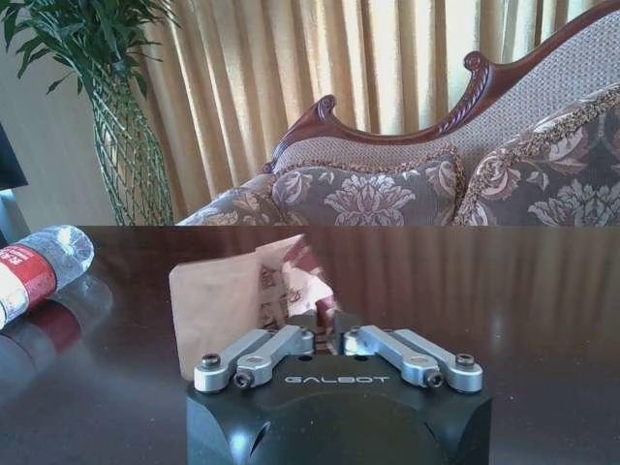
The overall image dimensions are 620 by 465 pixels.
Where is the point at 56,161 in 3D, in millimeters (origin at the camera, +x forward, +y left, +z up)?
(2346, 1560, 458)

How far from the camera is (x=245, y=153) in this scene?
2.404 metres

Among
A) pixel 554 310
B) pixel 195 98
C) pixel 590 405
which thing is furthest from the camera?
pixel 195 98

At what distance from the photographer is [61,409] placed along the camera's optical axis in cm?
23.3

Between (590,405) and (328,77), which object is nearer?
(590,405)

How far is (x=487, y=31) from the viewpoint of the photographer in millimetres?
1701

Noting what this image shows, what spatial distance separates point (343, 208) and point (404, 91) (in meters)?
0.920

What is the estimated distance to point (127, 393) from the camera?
0.237 metres

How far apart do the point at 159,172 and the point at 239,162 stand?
60.9cm

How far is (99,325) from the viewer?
31.9 centimetres

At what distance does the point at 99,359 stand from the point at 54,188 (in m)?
2.534

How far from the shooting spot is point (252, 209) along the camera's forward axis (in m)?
1.402

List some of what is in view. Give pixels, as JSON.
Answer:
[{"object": "small tan-and-white carton", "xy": [248, 307]}]

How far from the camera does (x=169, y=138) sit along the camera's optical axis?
252.4 cm

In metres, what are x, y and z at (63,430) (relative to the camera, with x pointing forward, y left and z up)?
(0.218, 0.141, -0.114)

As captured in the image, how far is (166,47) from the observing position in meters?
2.264

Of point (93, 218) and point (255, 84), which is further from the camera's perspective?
point (93, 218)

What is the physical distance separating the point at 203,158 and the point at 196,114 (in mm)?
275
